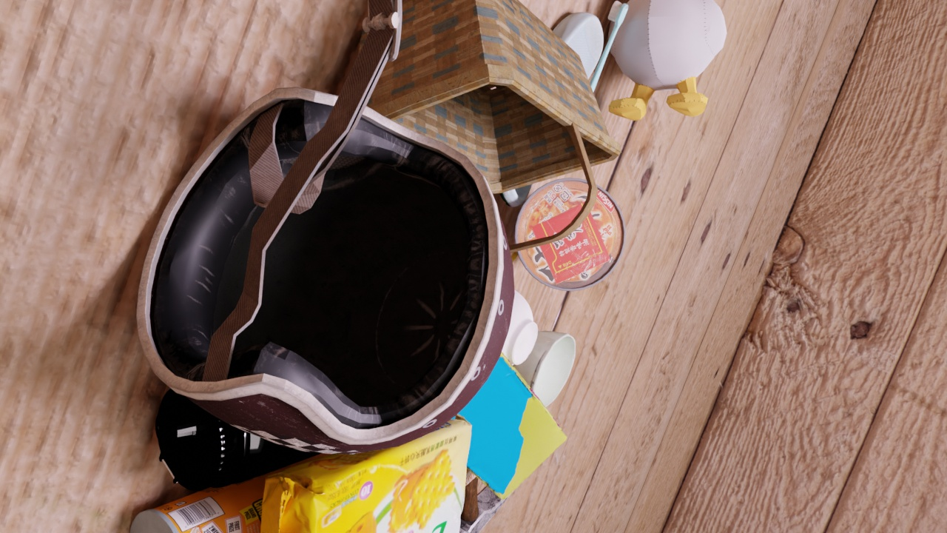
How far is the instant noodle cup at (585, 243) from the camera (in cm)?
80.2
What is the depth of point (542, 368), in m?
0.96
